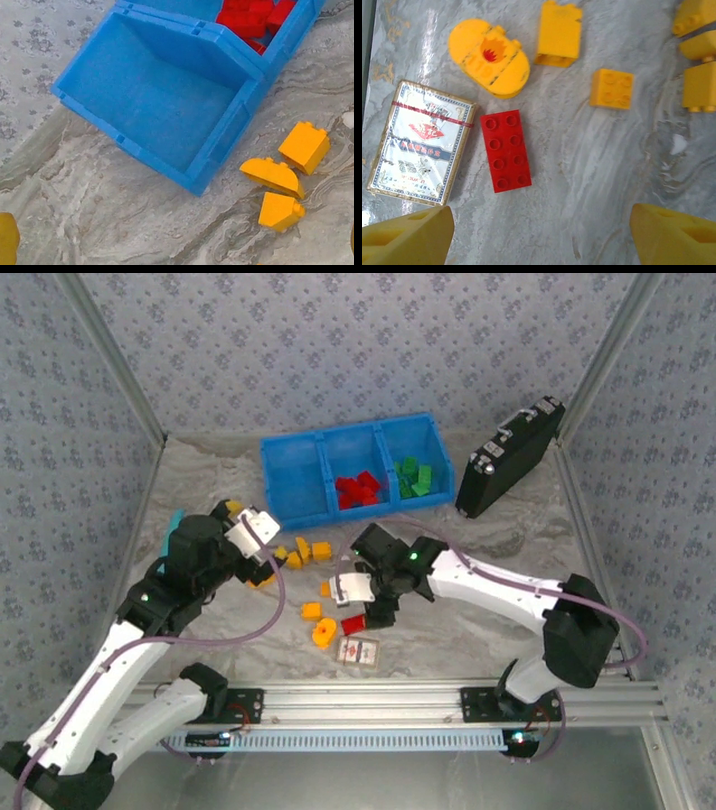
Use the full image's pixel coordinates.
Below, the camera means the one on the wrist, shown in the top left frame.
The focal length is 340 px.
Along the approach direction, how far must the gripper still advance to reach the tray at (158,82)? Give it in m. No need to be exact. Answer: About 0.41 metres
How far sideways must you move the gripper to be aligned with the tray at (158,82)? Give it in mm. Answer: Left by 37 millimetres
